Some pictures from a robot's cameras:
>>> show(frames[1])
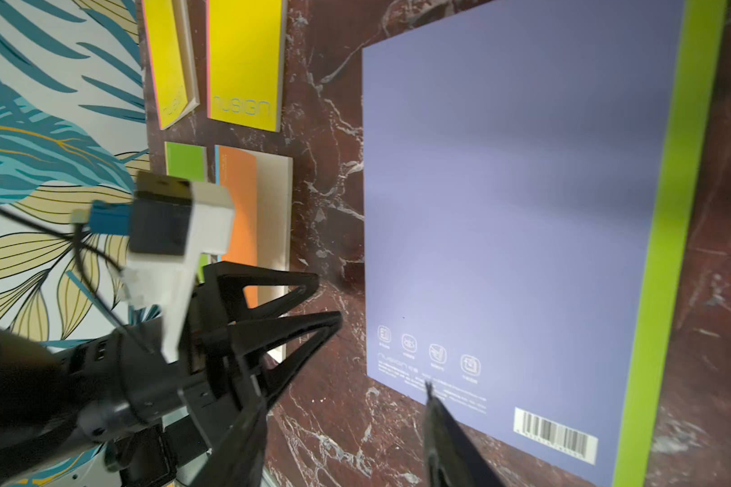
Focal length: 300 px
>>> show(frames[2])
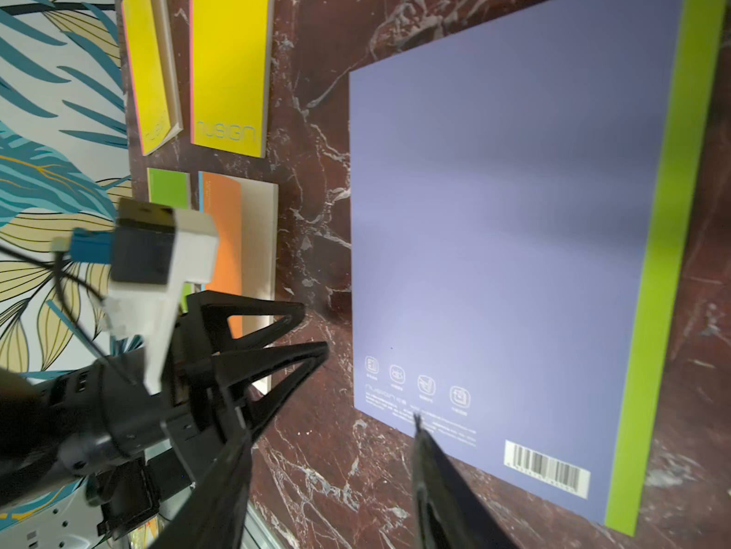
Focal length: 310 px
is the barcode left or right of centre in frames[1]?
right
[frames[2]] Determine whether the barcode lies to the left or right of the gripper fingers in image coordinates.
right
